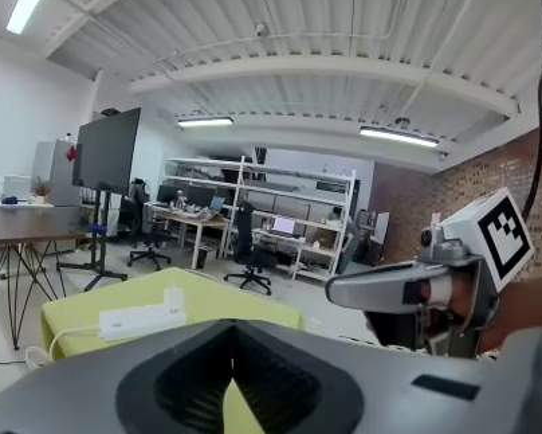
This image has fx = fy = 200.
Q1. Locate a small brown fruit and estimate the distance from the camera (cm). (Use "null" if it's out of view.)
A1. null

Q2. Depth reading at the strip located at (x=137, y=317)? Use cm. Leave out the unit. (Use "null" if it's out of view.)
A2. 38

